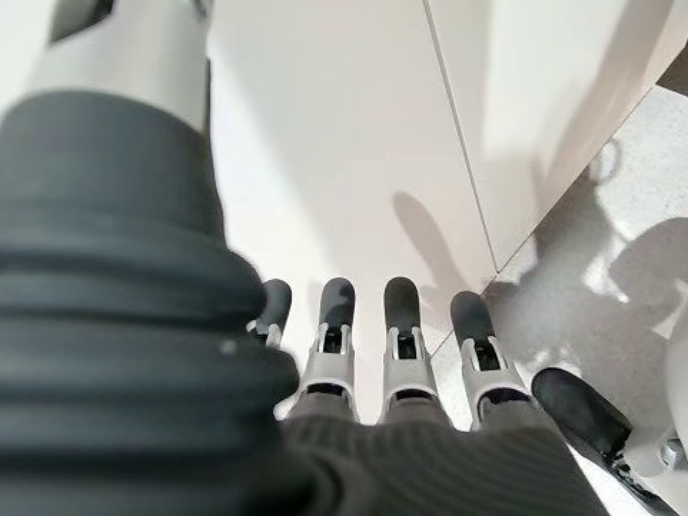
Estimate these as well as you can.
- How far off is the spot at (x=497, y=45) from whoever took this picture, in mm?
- 272 mm
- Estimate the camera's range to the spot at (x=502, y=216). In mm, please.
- 463 mm
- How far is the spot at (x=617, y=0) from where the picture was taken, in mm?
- 350 mm
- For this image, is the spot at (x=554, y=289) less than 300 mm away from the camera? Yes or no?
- No
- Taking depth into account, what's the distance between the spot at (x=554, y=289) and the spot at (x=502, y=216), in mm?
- 184 mm
